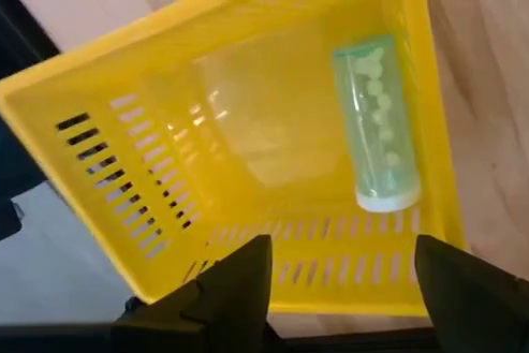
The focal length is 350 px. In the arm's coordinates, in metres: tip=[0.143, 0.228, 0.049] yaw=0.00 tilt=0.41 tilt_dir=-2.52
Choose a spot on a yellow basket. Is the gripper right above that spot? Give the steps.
Yellow basket: at (177, 122)
Going straight down, the gripper lands at: (372, 192)
Gap right in the picture ≈ -0.104 m
Gap up in the picture ≈ 0.007 m
Picture right, in the arm's axes = (cos(yaw), sin(yaw)) = (cos(0.00), sin(0.00)) = (1.000, 0.000)
Picture up, in the arm's axes = (-sin(yaw), cos(yaw)) = (0.000, 1.000)
Move = gap right × picture right + gap up × picture up = -0.104 × (1.000, 0.000) + 0.007 × (0.000, 1.000) = (-0.104, 0.007) m
New position = tip + move = (0.143, 0.228) + (-0.104, 0.007) = (0.039, 0.235) m
Length of the move = √((-0.104)² + 0.007²) = 0.104 m
Lined up (within 0.02 m)? 0.104 ≥ 0.02, so no
